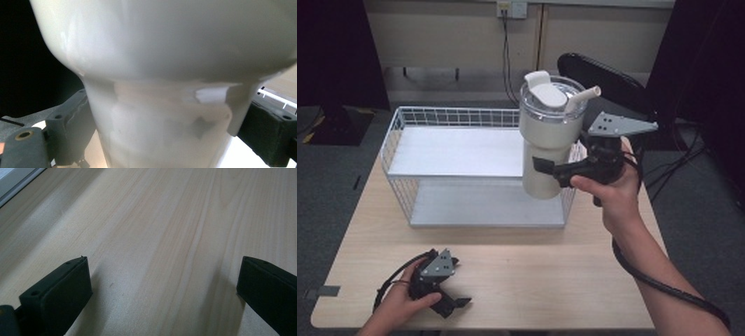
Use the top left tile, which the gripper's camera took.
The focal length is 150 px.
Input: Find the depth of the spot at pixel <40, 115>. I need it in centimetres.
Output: The depth is 137.3 cm.
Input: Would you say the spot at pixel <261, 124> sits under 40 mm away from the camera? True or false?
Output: False.
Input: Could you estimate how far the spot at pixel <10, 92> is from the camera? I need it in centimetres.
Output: Roughly 110.9 cm.
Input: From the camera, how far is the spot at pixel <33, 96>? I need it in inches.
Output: Its depth is about 47.2 in.
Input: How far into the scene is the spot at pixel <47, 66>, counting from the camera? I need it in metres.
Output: I'd say 1.161 m.
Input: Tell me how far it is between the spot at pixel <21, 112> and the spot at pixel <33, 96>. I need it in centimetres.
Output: About 17.3 cm apart.
